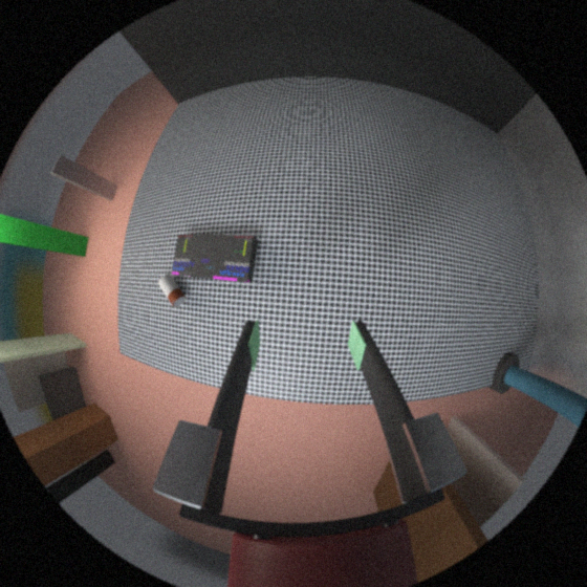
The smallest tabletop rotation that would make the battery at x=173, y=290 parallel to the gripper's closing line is 46°.
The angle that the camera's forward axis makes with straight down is 6°.
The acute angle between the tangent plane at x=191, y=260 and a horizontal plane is 0°.
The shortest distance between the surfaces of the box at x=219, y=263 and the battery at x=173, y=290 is 1.0 centimetres.
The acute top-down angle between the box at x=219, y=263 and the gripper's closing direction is 6°.
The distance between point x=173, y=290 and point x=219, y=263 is 9.2 centimetres.
